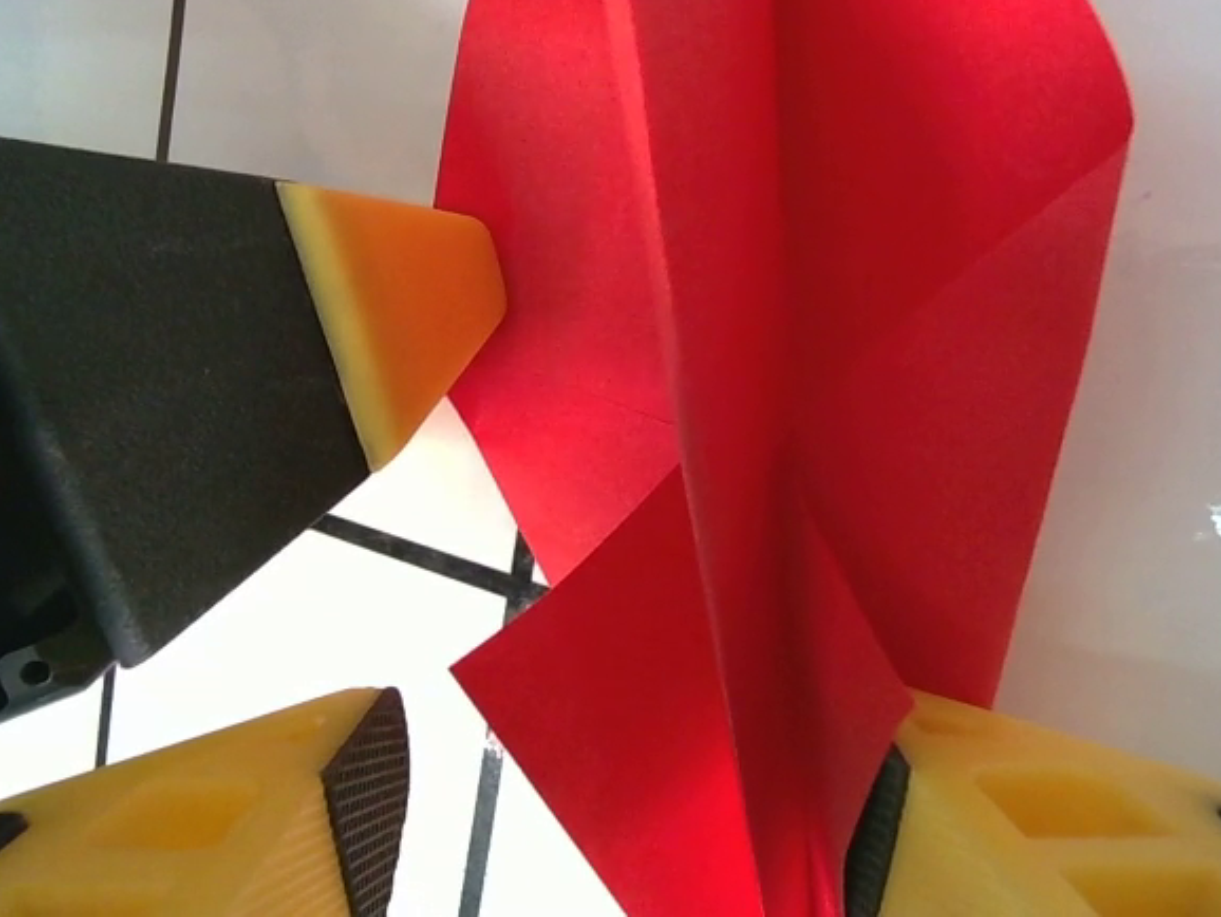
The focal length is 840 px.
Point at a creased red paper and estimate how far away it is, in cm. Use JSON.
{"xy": [789, 155], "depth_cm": 10.8}
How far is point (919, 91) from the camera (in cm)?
10.0
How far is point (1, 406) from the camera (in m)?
0.08
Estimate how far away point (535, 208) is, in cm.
12.5
